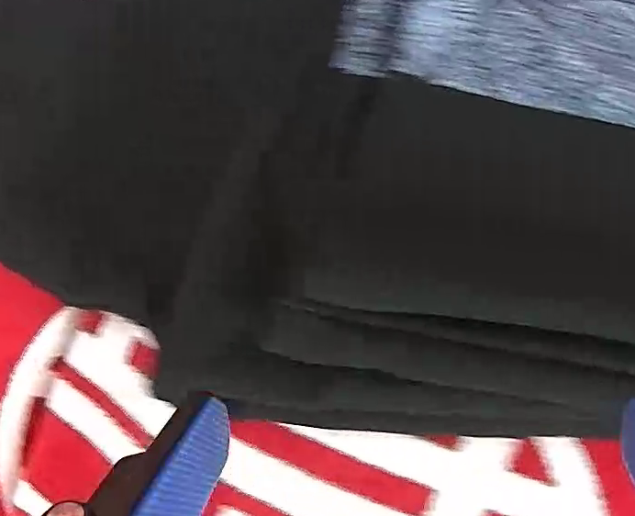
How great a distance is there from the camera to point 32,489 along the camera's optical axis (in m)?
0.242

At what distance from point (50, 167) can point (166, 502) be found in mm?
198

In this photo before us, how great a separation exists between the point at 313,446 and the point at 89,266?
0.379 feet

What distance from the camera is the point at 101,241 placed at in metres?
0.226

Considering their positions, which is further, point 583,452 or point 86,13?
point 86,13

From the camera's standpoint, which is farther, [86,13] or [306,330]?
[86,13]

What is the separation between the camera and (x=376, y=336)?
0.552 feet

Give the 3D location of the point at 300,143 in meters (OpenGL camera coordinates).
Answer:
(-0.007, 0.043, -0.213)

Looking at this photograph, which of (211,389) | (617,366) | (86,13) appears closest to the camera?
(617,366)

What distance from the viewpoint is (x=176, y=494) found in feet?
0.304

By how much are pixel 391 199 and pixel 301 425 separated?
86 millimetres

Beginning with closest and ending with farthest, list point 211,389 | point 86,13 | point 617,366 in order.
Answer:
point 617,366
point 211,389
point 86,13

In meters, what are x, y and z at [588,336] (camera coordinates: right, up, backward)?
(0.080, -0.024, -0.154)

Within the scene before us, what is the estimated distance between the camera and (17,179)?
0.787ft

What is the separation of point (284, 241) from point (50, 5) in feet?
0.656

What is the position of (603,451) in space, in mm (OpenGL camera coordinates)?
(103, -73, -182)

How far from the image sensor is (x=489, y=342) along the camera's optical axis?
0.160m

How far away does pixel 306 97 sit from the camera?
22.1cm

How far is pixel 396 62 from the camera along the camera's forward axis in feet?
0.620

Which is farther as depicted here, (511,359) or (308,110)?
(308,110)

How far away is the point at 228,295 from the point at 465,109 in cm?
10.5

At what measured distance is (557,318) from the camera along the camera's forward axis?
0.495 ft

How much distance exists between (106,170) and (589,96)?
0.196 meters
